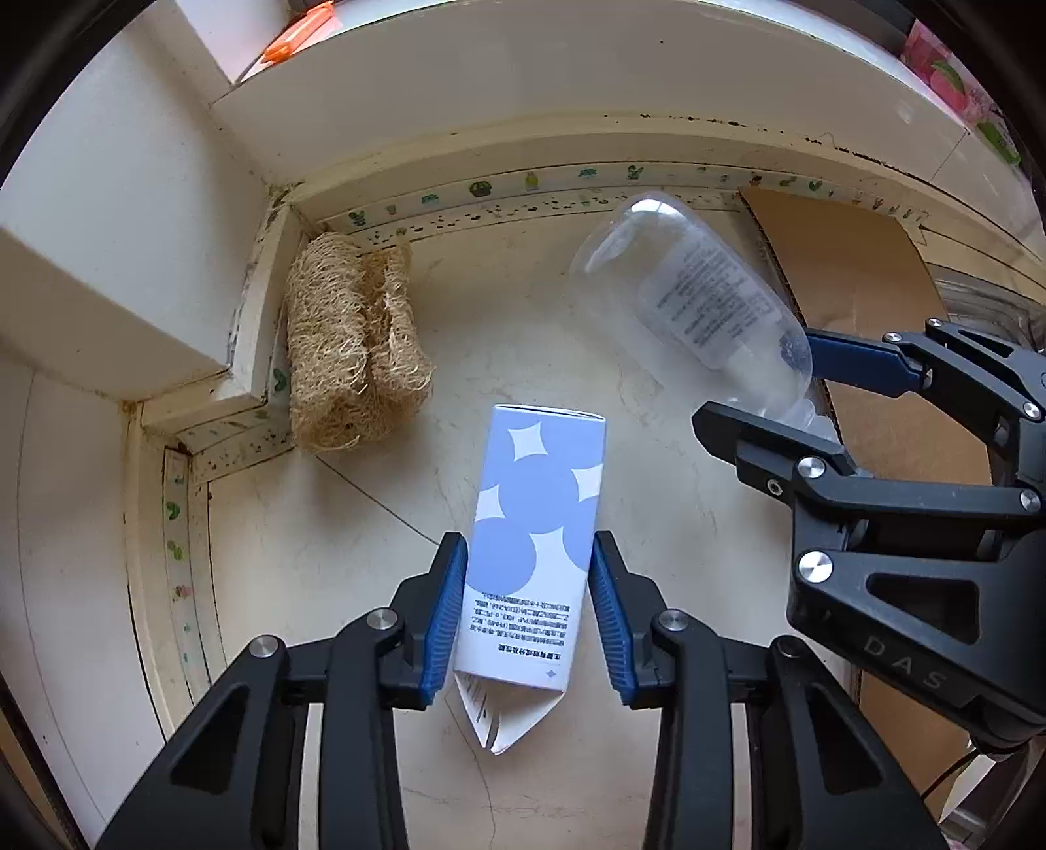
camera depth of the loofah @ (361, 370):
11 cm.
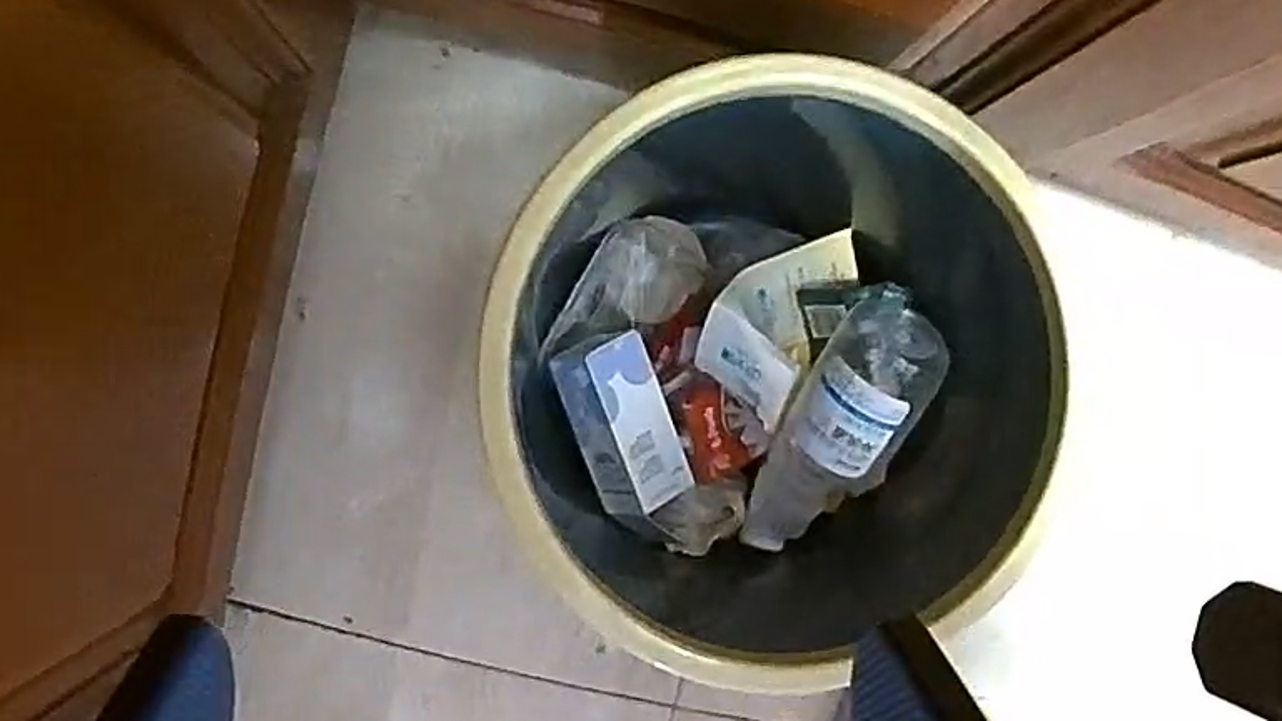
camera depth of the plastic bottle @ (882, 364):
46 cm.
